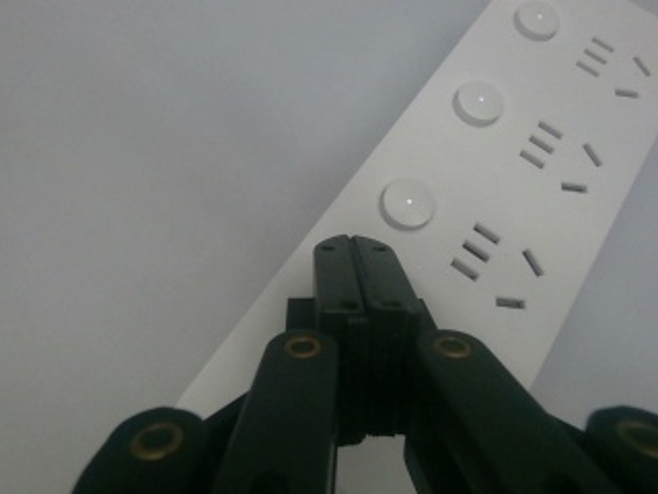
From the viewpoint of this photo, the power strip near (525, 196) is 13.5 cm away.
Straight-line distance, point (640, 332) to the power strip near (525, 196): 7.1 cm.
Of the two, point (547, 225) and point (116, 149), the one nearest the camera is point (547, 225).
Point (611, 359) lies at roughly 15.6 cm from the camera.
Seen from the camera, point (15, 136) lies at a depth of 15.1 cm.
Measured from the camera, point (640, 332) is 16.0 cm away.
